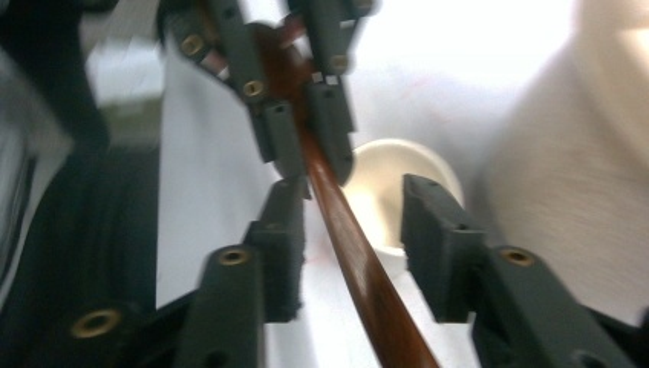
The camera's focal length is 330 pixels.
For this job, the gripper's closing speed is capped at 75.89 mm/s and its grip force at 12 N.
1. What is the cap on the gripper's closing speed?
The gripper's closing speed is capped at 75.89 mm/s.
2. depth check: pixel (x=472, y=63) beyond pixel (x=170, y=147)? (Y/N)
Y
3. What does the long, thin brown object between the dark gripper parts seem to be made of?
Dark brown wood
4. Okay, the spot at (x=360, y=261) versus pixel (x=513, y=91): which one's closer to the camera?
spot at (x=360, y=261)
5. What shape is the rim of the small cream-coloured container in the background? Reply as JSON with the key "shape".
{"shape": "round"}
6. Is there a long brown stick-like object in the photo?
Yes, a long brown stick-like object runs through the middle of the photo.
